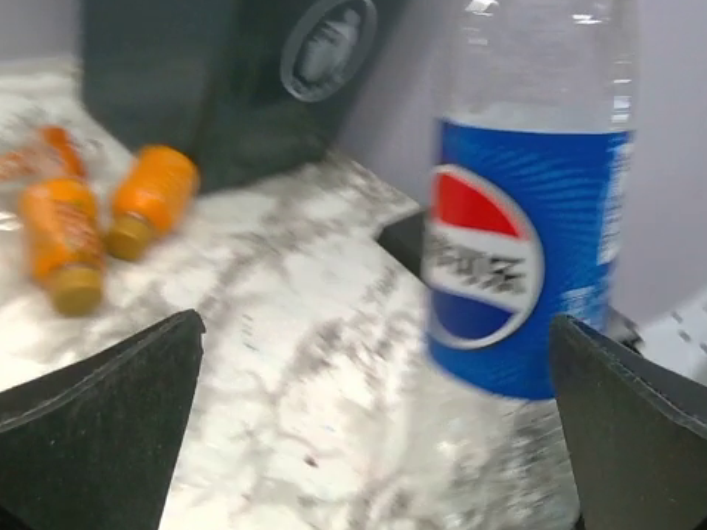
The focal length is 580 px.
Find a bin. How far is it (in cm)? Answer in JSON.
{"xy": [239, 11], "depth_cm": 49.9}
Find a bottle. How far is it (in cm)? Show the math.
Location: (154, 195)
Edge pixels: (116, 256), (180, 153)
Span in the image = sqrt((180 - 116)**2 + (256 - 153)**2) = 121 px
Actual span ~ 12.1 cm
Depth = focal length * actual span / span in the image = 580 * 12.1 / 121 = 58.0 cm
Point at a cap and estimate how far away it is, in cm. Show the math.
Location: (132, 232)
Edge pixels: (119, 257), (139, 218)
Span in the image = sqrt((139 - 119)**2 + (257 - 218)**2) = 44 px
Actual span ~ 4.2 cm
Depth = focal length * actual span / span in the image = 580 * 4.2 / 44 = 55.4 cm
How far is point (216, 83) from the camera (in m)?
0.55
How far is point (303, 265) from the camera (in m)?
0.64
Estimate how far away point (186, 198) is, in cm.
58.2
